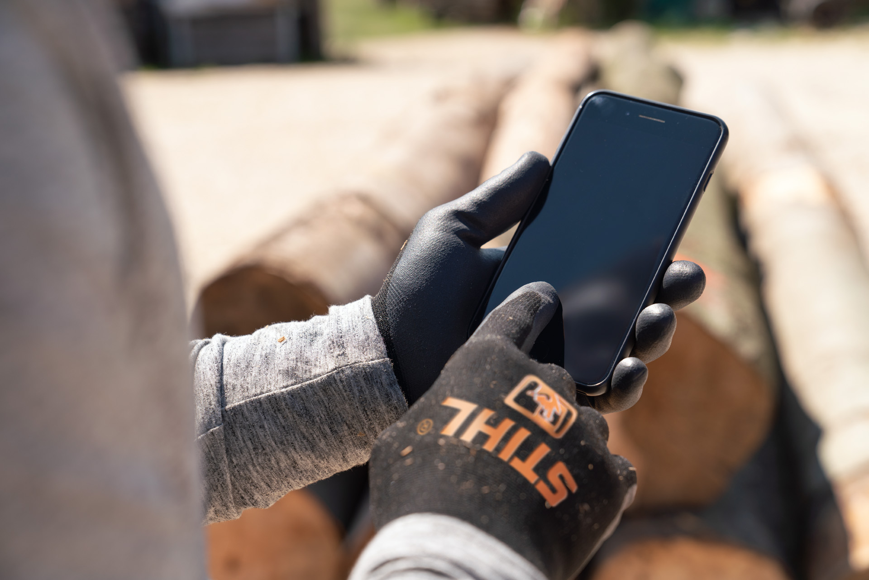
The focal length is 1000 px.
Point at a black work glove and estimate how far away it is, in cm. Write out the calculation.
Pixel: (467, 275)
Endpoints: (389, 275), (691, 301)
Size in the image = √((691 - 389)² + (301 - 275)²) = 303 px
True size ≈ 15.0 cm
Distance = focal length · true size / size in the image = 1000 · 15.0 / 303 = 49.5 cm
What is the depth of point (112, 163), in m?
0.267
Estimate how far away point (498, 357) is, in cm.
40.4
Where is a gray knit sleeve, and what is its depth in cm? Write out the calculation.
Pixel: (289, 406)
Endpoints: (202, 472), (380, 337)
Size in the image = √((380 - 202)² + (472 - 337)²) = 223 px
True size ≈ 10.6 cm
Distance = focal length · true size / size in the image = 1000 · 10.6 / 223 = 47.5 cm
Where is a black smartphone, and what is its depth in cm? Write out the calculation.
Pixel: (610, 223)
Endpoints: (565, 367), (662, 103)
Size in the image = √((662 - 565)² + (367 - 103)²) = 281 px
True size ≈ 14.0 cm
Distance = focal length · true size / size in the image = 1000 · 14.0 / 281 = 49.8 cm
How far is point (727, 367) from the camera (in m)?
0.744
